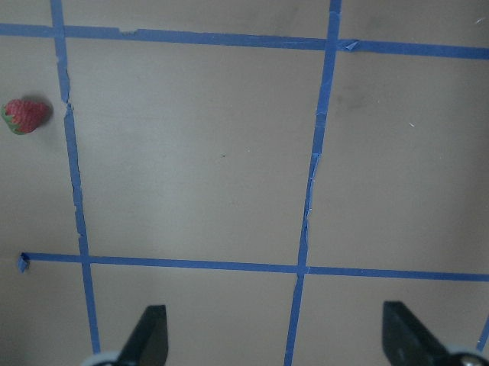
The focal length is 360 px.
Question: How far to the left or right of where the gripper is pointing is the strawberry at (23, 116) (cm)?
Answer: left 21.6 centimetres

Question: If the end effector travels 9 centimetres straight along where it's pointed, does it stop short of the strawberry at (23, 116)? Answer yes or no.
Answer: yes

